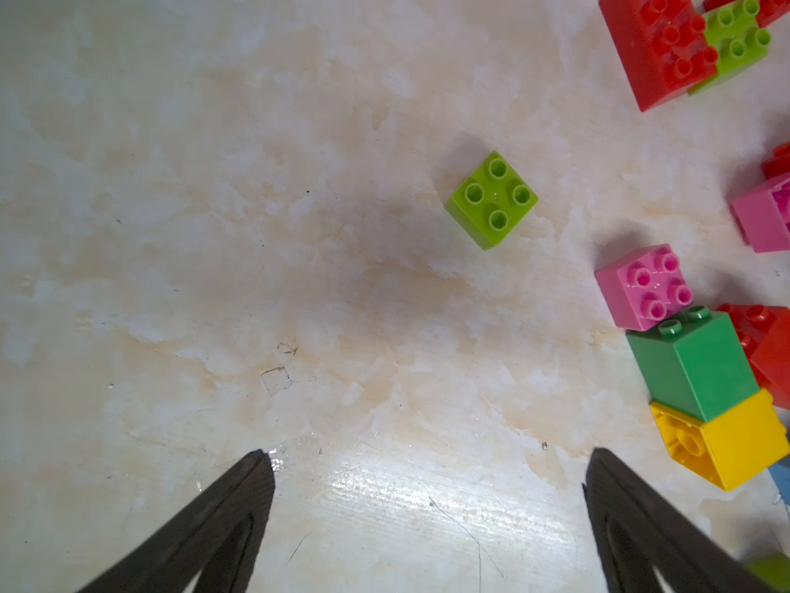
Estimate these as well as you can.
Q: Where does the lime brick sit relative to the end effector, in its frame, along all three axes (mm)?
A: right by 33 millimeters, up by 50 millimeters, forward by 94 millimeters
